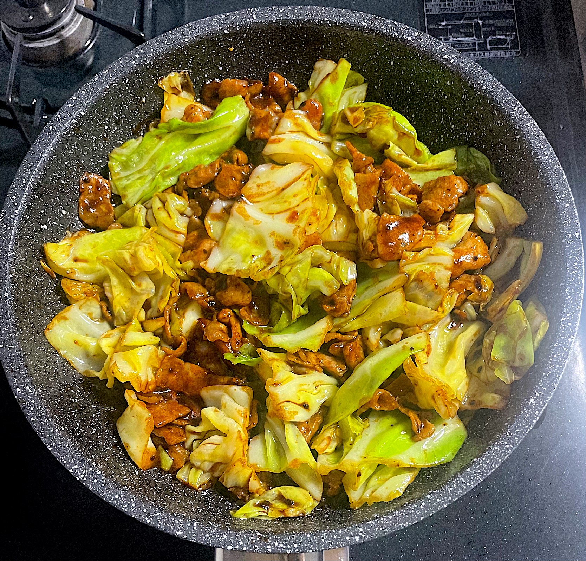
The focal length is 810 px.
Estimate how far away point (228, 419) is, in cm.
38.2
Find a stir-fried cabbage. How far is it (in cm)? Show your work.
Location: (293, 291)
Opposite edges: (44, 248), (543, 340)
Size in the image = √((543 − 44)² + (340 − 248)²) = 507 px
Actual size ≈ 24.9 cm
Depth = focal length × actual size ÷ size in the image = 810 × 24.9 ÷ 507 = 39.8 cm
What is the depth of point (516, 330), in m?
0.38
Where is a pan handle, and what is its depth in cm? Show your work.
Location: (283, 557)
Opposite edges: (216, 555), (349, 555)
Size in the image = 349 − 216 = 133 px
Actual size ≈ 6.3 cm
Depth = focal length × actual size ÷ size in the image = 810 × 6.3 ÷ 133 = 38.4 cm
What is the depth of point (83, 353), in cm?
40.3
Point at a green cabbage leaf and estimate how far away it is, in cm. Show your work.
Location: (392, 447)
Opposite edges: (317, 462), (465, 431)
Size in the image = √((465 − 317)² + (462 − 431)²) = 151 px
Actual size ≈ 7.1 cm
Depth = focal length × actual size ÷ size in the image = 810 × 7.1 ÷ 151 = 38.1 cm
